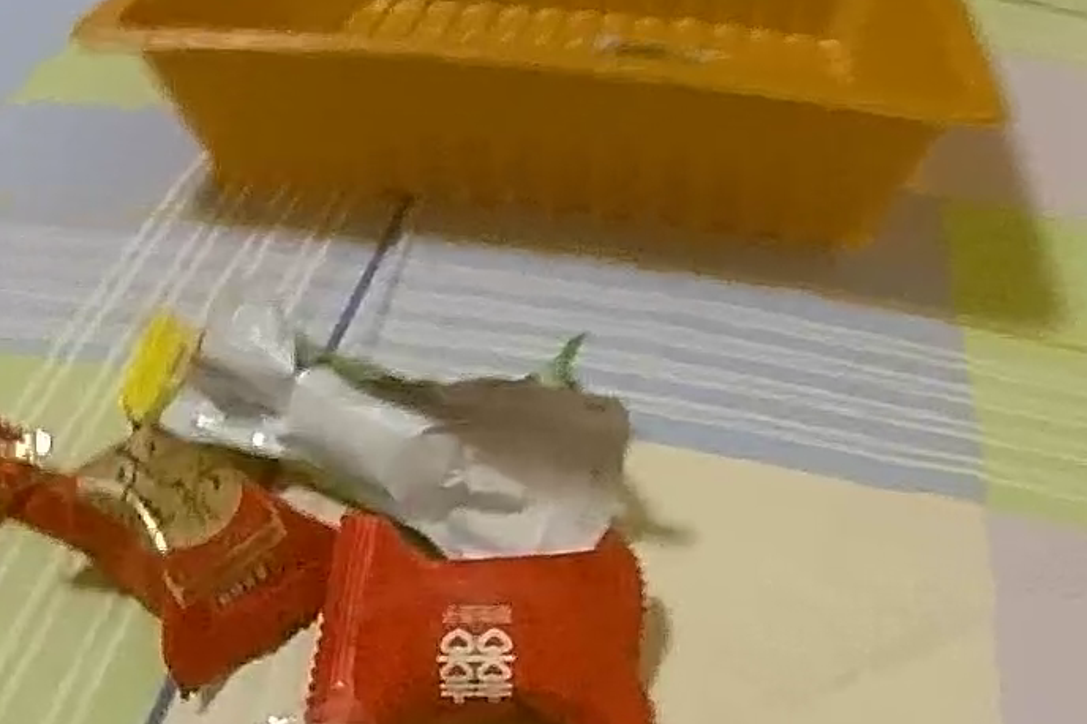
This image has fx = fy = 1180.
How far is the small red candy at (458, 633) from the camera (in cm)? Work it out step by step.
Physical size ≈ 6.1 cm
Opposite edges: (325, 618), (640, 654)
Size in pixels = √((640 − 325)² + (654 − 618)²) = 317 px
Distance = focal length × physical size / size in pixels = 1180 × 6.1 / 317 = 22.7 cm
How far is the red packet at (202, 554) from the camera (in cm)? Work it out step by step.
Physical size ≈ 5.3 cm
Opposite edges: (106, 453), (282, 639)
Size in pixels = √((282 − 106)² + (639 − 453)²) = 256 px
Distance = focal length × physical size / size in pixels = 1180 × 5.3 / 256 = 24.4 cm
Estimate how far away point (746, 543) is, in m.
0.253
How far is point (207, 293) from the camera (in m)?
0.336
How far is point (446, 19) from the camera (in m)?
0.458
